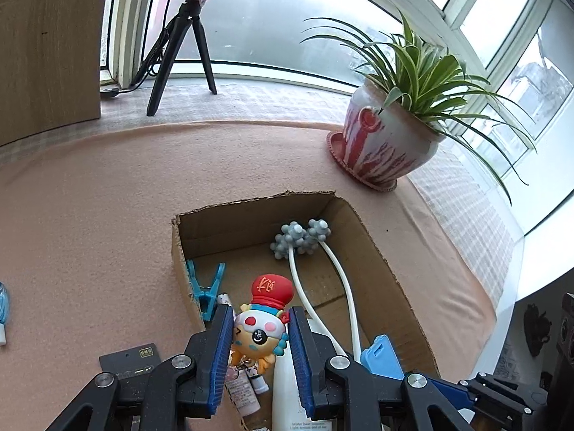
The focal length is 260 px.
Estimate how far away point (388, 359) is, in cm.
14.1
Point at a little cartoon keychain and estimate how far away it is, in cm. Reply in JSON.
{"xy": [259, 331], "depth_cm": 11.0}
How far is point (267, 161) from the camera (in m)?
0.343
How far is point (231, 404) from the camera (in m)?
0.126
